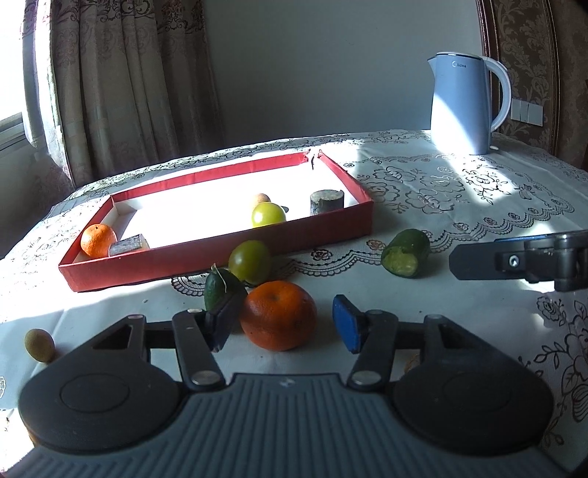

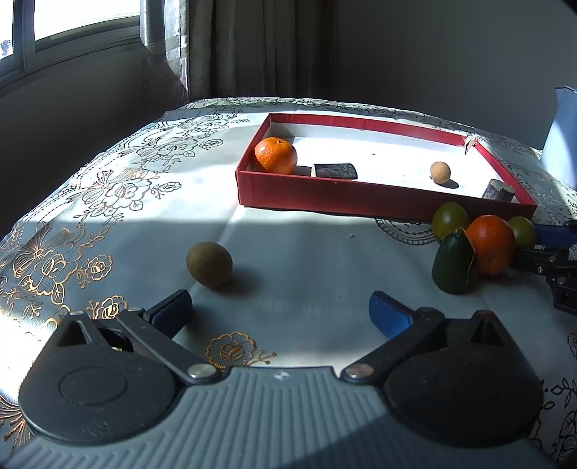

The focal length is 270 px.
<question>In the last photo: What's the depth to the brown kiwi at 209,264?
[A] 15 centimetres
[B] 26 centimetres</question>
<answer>[A] 15 centimetres</answer>
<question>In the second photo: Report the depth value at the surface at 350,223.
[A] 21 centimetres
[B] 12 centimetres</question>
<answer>[A] 21 centimetres</answer>
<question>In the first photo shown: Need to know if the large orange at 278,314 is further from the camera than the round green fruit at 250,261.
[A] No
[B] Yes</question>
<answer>[A] No</answer>
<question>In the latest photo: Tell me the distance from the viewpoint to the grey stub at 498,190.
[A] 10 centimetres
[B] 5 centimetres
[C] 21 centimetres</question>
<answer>[C] 21 centimetres</answer>
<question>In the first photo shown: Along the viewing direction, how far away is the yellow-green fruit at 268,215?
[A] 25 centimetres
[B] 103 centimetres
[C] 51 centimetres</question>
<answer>[A] 25 centimetres</answer>
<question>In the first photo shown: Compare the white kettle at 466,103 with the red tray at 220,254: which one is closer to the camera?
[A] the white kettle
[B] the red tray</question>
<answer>[B] the red tray</answer>
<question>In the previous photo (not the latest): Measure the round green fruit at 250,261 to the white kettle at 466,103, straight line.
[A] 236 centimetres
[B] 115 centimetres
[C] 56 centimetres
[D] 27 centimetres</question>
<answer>[C] 56 centimetres</answer>
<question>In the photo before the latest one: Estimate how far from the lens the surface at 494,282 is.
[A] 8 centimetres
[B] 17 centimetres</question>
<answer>[B] 17 centimetres</answer>
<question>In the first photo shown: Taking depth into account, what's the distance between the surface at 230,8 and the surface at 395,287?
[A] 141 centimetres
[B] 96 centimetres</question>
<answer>[A] 141 centimetres</answer>
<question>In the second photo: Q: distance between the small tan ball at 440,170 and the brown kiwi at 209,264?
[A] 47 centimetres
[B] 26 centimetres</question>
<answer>[B] 26 centimetres</answer>
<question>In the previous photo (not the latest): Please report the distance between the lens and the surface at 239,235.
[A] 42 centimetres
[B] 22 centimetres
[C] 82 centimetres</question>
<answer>[B] 22 centimetres</answer>
